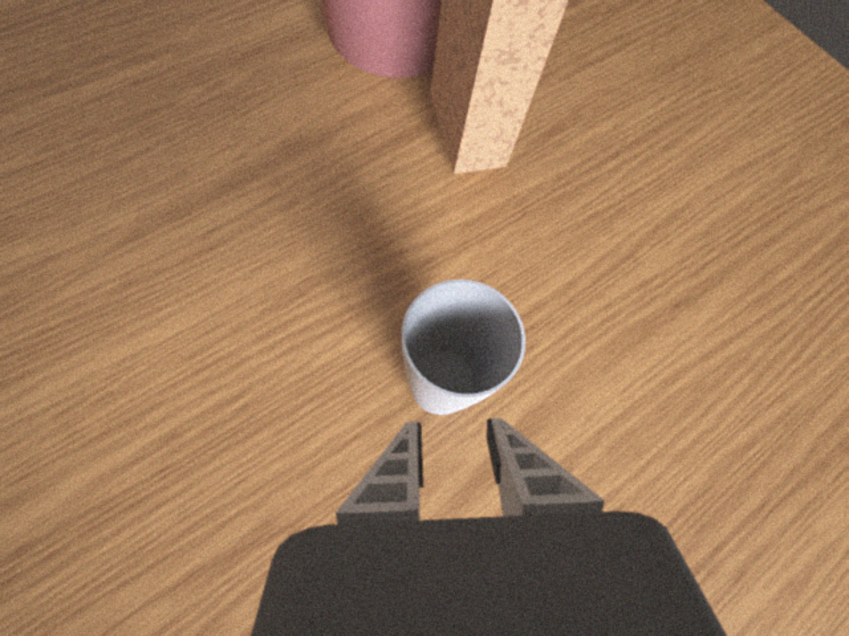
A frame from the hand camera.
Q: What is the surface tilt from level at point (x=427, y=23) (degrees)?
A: 88°
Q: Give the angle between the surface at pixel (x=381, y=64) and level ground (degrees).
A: 84°
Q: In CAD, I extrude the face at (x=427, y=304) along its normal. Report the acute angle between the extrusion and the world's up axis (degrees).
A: 86°
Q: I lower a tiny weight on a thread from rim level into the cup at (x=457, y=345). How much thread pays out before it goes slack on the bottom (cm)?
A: 7.3cm
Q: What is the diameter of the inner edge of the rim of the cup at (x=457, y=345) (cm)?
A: 4.8cm
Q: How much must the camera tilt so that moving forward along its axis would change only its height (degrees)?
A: 22°
